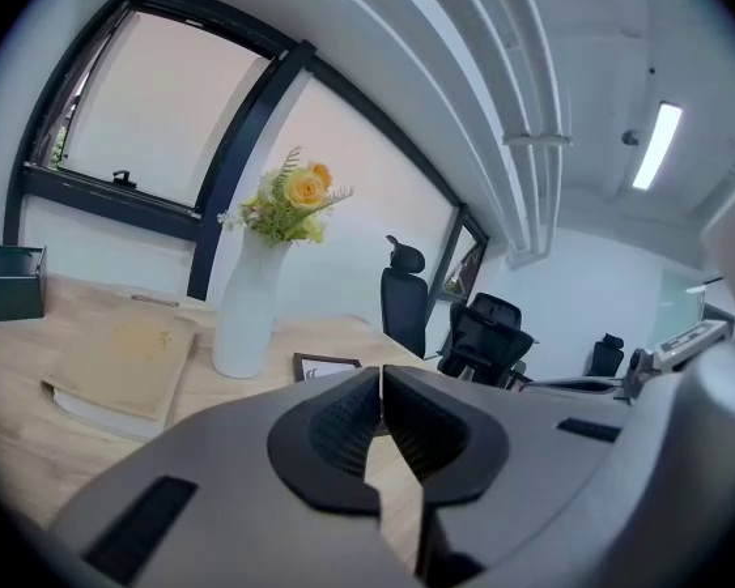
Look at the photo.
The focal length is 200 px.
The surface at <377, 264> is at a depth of 125 cm.
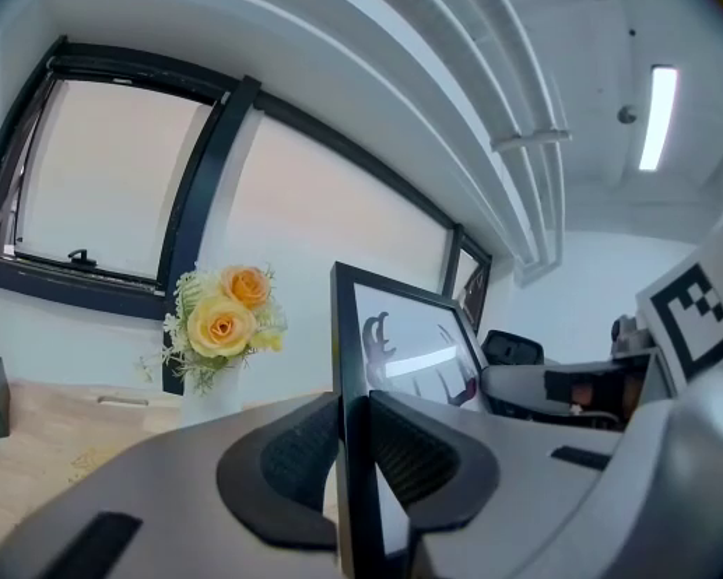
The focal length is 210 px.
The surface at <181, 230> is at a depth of 51 cm.
